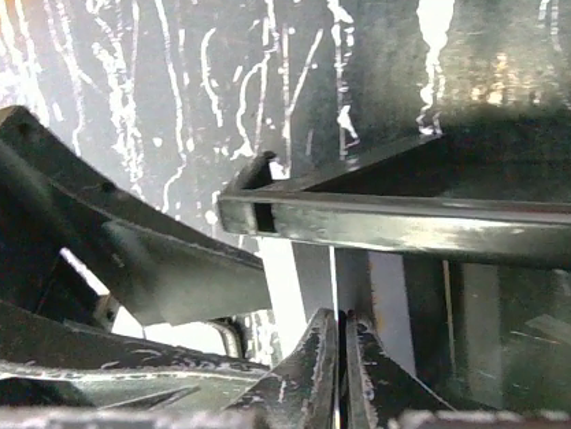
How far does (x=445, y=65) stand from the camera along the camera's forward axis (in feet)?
0.53

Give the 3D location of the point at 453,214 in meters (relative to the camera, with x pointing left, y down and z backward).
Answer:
(-0.028, 0.000, -0.086)

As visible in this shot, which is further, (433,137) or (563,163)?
(433,137)

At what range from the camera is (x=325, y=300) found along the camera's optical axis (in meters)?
0.16

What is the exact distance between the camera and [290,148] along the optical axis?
22.0 cm

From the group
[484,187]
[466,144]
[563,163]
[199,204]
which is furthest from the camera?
[199,204]

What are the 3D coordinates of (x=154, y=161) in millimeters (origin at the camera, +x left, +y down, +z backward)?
(68, -27, -293)

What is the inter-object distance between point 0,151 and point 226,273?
0.08 metres

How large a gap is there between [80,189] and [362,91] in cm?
10.3

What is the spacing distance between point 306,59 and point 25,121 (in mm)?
98

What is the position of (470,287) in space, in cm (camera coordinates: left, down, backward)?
(-6.4, 2.5, -17.8)

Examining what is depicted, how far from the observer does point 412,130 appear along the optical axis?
178 millimetres

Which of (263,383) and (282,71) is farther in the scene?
(282,71)

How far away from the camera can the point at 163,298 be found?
22.0 cm

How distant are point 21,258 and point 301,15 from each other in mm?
128

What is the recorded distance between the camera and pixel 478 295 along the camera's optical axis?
176 millimetres

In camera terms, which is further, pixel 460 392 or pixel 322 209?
pixel 460 392

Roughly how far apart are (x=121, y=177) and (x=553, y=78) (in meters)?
0.24

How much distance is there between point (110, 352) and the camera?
0.16 metres

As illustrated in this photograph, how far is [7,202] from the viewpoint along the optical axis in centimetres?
19.1

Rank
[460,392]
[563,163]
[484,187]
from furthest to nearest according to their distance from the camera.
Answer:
1. [460,392]
2. [563,163]
3. [484,187]

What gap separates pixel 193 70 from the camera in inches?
9.75

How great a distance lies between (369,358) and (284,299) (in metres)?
0.06
